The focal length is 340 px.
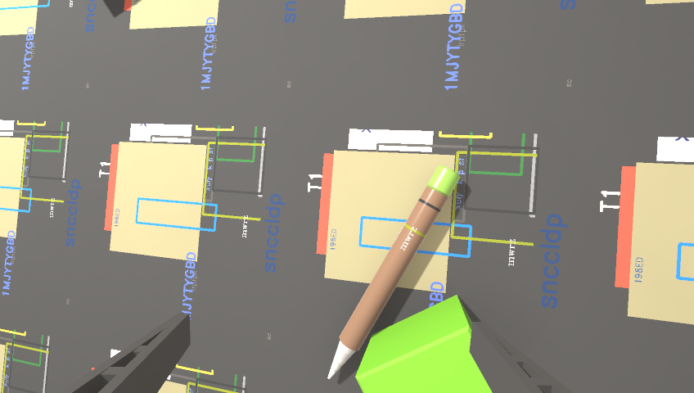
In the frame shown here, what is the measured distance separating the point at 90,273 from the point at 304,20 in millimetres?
227

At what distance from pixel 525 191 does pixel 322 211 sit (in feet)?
0.37

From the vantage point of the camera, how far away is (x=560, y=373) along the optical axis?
17.3 centimetres

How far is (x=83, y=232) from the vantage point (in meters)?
0.24

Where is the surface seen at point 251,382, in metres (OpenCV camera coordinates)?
(-0.059, 0.115, 0.210)

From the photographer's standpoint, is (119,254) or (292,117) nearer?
(292,117)

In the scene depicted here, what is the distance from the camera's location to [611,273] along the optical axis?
170mm

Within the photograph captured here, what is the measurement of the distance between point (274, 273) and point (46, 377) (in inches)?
7.64

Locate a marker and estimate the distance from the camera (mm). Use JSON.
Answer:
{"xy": [394, 264], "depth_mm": 180}

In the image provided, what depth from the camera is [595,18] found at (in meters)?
0.17

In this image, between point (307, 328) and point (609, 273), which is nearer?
point (609, 273)

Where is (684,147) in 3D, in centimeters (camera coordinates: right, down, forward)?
(16.4, -2.4, 16.5)

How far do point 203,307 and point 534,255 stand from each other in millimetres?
200

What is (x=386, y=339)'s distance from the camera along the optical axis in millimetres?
171

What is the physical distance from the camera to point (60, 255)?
24.6 centimetres

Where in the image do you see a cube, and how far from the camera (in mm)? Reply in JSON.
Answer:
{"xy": [423, 354], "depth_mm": 137}

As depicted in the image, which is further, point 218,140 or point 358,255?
point 218,140

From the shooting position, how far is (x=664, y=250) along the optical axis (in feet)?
0.54

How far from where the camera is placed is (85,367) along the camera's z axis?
237mm
